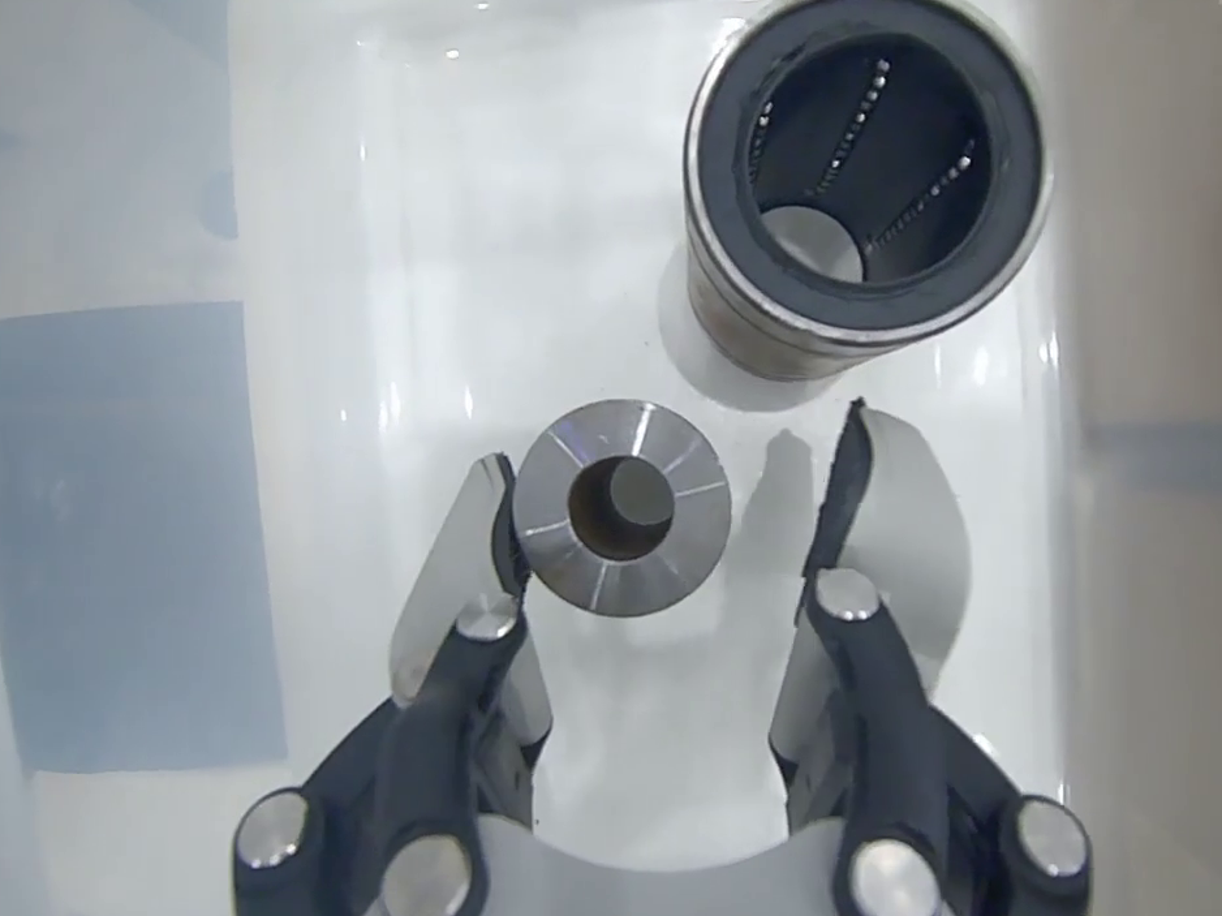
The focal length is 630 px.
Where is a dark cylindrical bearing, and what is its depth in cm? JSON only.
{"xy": [869, 179], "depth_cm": 11.9}
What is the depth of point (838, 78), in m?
0.092
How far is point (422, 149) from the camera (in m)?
0.156
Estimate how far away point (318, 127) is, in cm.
15.6
